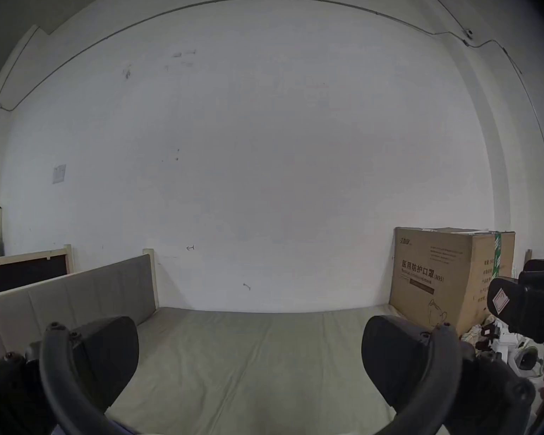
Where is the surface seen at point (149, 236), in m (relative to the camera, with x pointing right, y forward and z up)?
(-0.765, 1.090, -0.117)

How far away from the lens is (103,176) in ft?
3.566

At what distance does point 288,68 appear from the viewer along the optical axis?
1.113m

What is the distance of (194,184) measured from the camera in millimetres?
1099

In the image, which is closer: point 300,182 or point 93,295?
point 93,295

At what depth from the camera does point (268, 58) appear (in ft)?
3.650

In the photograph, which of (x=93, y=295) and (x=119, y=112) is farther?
(x=119, y=112)

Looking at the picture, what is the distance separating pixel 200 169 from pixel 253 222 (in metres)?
0.445

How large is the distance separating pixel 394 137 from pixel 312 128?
579 millimetres

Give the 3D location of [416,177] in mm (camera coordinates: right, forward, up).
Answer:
(979, 1120, 270)

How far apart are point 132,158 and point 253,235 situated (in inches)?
38.36

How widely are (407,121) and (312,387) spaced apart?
1604 millimetres

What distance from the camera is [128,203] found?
3.573 feet

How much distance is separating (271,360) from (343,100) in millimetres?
1462

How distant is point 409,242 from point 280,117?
1043mm

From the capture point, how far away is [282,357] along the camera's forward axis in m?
0.665

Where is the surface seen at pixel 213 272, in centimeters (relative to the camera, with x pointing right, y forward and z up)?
(-33.5, 109.7, -32.1)

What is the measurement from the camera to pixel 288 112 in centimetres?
111.2

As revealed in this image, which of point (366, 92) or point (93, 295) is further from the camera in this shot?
point (366, 92)

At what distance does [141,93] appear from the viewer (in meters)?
1.099

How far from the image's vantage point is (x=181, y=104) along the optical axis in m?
1.103
